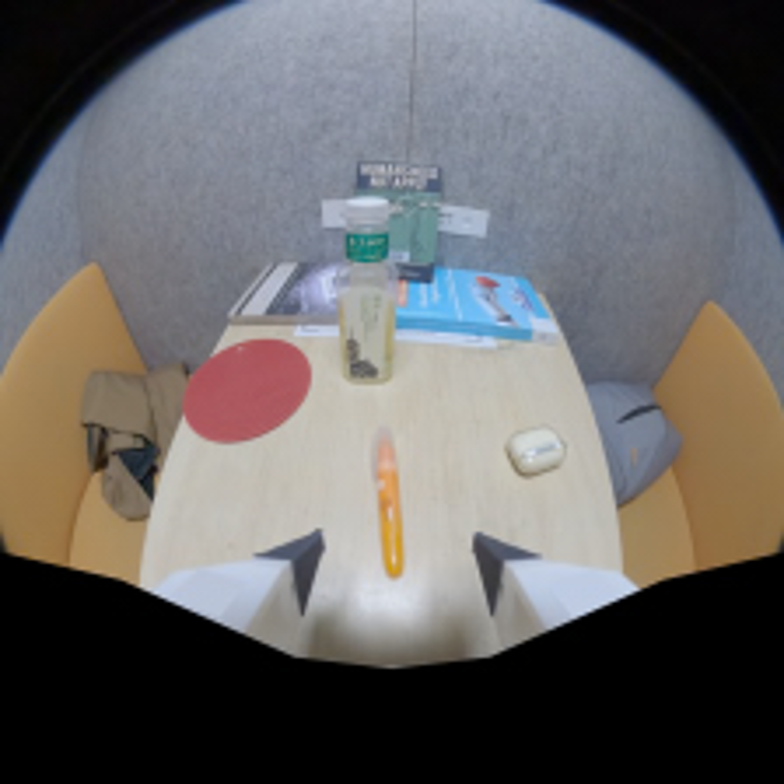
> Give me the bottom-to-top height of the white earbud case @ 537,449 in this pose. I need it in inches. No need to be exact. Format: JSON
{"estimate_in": 1}
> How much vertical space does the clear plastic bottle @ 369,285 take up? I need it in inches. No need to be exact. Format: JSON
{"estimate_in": 8}
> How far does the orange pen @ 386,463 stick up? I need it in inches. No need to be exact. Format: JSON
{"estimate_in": 1}
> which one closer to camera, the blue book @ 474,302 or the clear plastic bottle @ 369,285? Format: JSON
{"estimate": "clear plastic bottle"}
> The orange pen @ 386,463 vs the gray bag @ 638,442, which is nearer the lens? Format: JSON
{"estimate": "orange pen"}
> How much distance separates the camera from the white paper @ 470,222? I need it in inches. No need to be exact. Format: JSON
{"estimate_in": 19}
